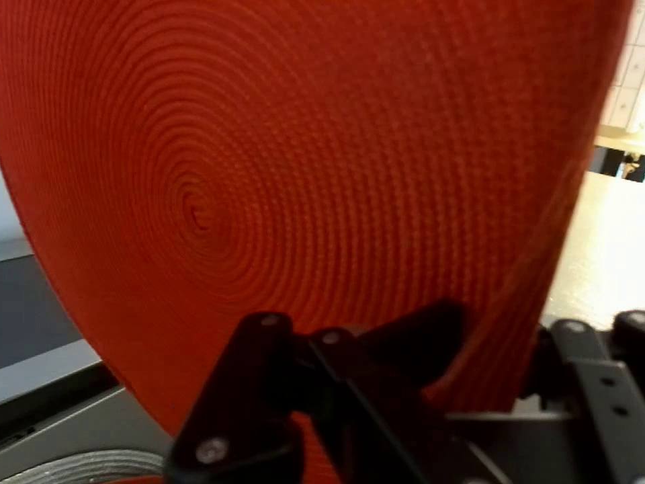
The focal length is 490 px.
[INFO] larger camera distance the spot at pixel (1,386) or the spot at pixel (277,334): The spot at pixel (1,386)
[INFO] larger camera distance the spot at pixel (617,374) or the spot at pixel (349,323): The spot at pixel (349,323)
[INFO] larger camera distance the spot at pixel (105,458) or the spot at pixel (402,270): The spot at pixel (105,458)
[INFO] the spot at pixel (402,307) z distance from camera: 15.4 cm
